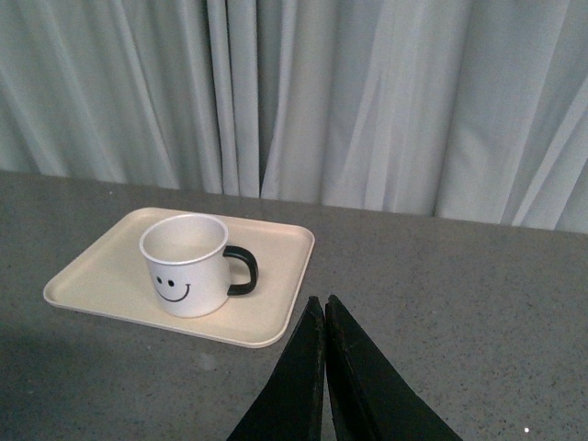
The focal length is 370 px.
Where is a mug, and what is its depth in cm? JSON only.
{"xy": [186, 266], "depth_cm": 35.7}
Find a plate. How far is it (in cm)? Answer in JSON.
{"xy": [93, 277], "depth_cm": 47.8}
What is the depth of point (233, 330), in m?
0.399
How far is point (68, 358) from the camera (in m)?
0.371
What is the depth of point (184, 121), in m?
0.625
